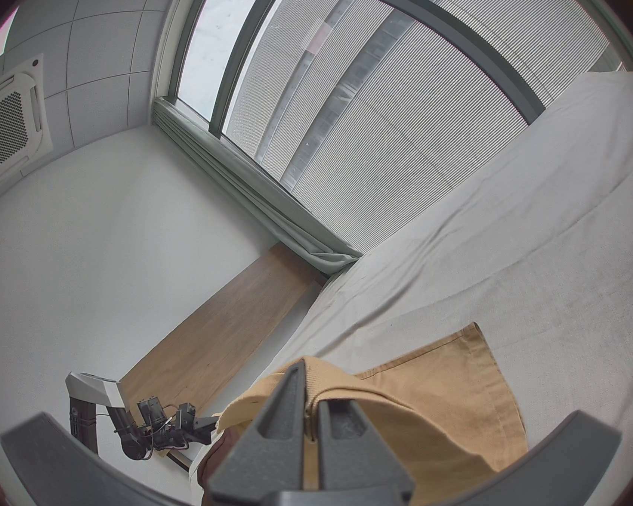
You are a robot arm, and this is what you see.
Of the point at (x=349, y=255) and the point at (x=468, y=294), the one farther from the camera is the point at (x=349, y=255).
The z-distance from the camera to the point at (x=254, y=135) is 1270 mm.
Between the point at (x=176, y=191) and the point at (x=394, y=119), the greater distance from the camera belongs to the point at (x=176, y=191).
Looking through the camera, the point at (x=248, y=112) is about 1196 mm away.
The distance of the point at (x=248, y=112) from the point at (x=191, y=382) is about 1729 mm.
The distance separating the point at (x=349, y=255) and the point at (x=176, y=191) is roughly 1386 mm.
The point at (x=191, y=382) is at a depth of 698 mm.
